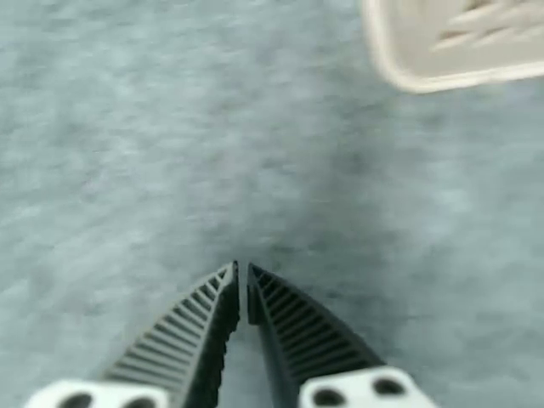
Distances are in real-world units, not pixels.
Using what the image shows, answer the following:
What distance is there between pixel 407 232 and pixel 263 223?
5.7 centimetres

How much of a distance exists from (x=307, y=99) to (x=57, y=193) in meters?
0.100

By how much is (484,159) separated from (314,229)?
7.5 centimetres

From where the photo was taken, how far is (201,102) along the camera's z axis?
0.487ft

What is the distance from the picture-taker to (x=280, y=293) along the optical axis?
0.110 metres

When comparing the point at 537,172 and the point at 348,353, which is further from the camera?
the point at 537,172

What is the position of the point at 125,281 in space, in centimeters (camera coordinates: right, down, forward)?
(-5.0, 3.0, 14.1)

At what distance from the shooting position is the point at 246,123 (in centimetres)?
15.0

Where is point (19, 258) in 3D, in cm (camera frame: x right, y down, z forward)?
(-8.6, 2.1, 13.8)

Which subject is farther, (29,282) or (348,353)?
(29,282)

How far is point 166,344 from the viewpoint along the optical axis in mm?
90

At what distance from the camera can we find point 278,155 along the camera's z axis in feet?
0.491

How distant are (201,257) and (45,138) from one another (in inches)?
2.80

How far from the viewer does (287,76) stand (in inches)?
6.01

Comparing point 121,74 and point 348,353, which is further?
point 121,74

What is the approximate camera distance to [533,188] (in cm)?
15.6

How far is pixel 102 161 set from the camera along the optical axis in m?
0.143

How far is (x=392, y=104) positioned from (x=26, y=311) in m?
0.158

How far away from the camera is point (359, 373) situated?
0.076m

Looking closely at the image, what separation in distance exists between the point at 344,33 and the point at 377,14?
0.046ft

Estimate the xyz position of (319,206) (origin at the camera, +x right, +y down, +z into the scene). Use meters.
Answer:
(0.022, 0.003, 0.150)
